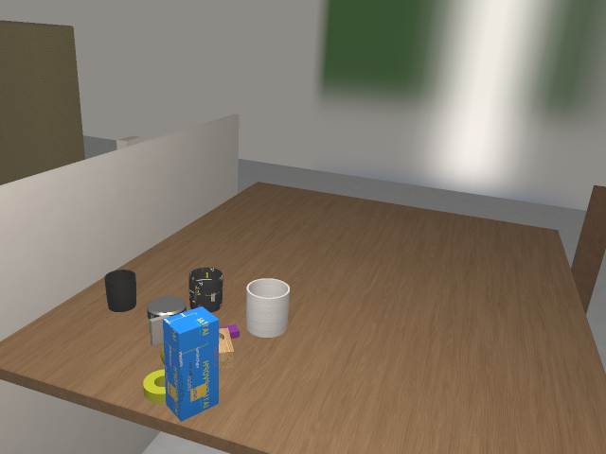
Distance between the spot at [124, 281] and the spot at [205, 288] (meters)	0.204
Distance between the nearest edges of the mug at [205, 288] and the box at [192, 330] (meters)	0.235
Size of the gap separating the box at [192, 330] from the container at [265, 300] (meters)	0.199
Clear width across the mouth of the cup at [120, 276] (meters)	0.061
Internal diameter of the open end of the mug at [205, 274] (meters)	0.074
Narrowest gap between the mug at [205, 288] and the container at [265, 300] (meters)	0.082
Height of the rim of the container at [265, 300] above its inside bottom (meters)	0.094
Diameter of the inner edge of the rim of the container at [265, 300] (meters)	0.085
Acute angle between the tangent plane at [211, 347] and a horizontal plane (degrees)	90
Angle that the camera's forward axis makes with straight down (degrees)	69
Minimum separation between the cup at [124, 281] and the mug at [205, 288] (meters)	0.119
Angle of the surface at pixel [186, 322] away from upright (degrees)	90
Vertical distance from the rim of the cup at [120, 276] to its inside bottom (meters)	0.070
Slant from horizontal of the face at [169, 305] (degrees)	0
